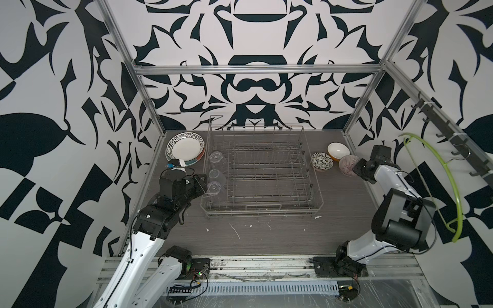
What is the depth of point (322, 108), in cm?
117.8
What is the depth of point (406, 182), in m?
0.55
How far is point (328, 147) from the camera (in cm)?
108.0
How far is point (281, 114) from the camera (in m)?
1.19
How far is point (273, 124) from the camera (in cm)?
124.6
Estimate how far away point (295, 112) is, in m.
1.18
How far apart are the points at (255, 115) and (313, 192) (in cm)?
56.3
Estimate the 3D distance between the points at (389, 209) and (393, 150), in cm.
54.0
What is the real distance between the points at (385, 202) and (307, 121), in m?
0.80
